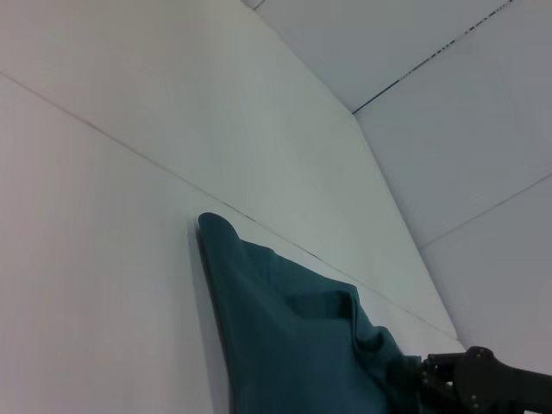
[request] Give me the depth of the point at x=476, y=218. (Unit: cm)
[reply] 94.6 cm
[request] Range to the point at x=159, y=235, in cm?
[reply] 36.4 cm
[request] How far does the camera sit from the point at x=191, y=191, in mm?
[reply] 433 mm
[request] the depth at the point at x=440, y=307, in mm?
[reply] 905 mm
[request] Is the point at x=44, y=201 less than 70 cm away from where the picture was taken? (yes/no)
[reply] yes
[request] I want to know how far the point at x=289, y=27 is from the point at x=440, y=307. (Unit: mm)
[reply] 573 mm
